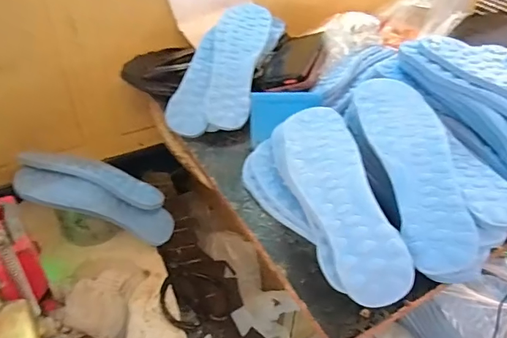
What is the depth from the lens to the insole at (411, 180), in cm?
45.2
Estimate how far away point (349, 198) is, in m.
0.43
